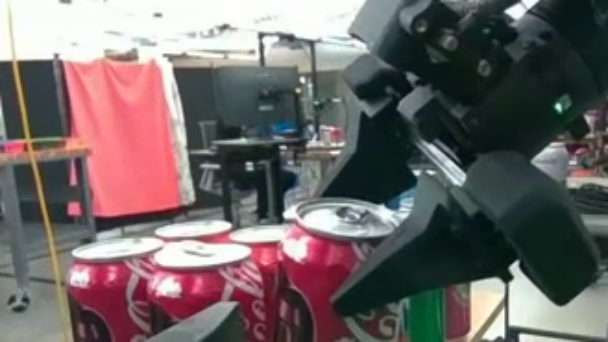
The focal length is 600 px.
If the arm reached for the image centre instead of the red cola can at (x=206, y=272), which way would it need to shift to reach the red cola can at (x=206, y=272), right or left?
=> left
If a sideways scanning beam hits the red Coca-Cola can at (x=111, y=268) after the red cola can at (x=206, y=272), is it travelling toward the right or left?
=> left
